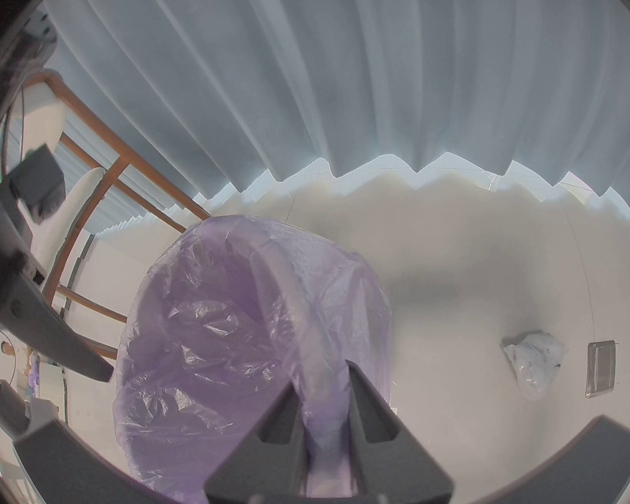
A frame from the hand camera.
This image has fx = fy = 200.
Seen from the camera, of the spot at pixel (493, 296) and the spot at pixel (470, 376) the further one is the spot at pixel (493, 296).
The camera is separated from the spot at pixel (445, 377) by 25.9 centimetres.
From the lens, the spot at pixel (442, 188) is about 44.8 centimetres away.
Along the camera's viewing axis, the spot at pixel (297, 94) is 43.1 centimetres out.
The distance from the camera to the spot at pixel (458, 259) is 35.1 centimetres.
